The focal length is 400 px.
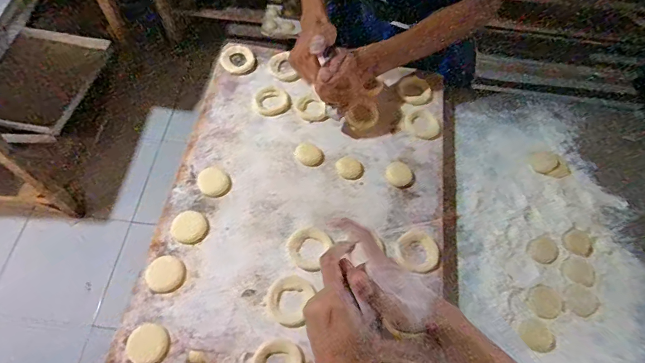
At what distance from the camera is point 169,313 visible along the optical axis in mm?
529

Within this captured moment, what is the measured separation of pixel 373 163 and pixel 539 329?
350mm

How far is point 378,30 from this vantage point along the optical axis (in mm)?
784

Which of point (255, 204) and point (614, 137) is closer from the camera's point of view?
point (255, 204)

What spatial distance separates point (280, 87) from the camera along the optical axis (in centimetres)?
73.3

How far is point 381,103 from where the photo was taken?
717 millimetres

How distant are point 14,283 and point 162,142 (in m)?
0.777

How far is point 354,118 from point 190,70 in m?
1.571

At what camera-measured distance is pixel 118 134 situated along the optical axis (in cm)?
179.4

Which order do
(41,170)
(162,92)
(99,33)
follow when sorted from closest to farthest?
(41,170) → (99,33) → (162,92)

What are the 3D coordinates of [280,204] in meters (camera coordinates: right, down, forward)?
(-0.066, 0.035, 0.618)

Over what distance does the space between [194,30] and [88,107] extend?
61.2 centimetres

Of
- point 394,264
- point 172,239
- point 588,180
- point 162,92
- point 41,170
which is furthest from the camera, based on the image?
point 162,92

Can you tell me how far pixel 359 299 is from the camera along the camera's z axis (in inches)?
15.85

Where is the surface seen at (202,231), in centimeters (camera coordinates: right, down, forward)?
(-17.8, 7.4, 58.6)

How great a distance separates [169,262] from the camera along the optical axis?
561 mm

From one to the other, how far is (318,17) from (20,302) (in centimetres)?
155.1

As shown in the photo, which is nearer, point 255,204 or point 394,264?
point 394,264

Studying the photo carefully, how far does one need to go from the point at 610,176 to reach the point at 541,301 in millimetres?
403

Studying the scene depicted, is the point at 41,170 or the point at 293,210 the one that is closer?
the point at 293,210

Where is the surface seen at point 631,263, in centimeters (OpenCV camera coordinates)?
(50.1, 13.3, 64.2)

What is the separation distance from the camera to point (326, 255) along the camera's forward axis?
41.1 centimetres

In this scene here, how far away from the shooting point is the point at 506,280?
615 millimetres
